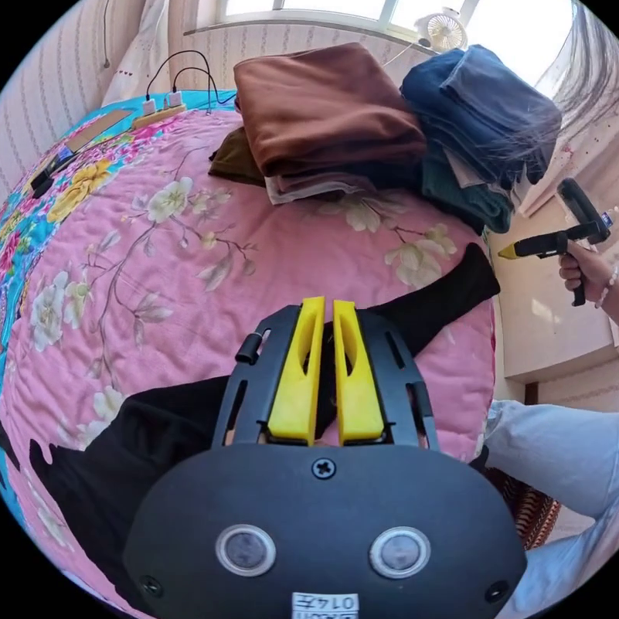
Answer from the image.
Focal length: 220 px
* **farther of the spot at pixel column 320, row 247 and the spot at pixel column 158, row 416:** The spot at pixel column 320, row 247.
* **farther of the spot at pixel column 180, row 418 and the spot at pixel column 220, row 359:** The spot at pixel column 220, row 359.
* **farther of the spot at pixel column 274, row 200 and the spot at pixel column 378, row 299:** The spot at pixel column 274, row 200.
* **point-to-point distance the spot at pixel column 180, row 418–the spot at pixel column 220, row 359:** 3.7 inches.
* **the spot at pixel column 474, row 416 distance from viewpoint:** 10.5 inches.
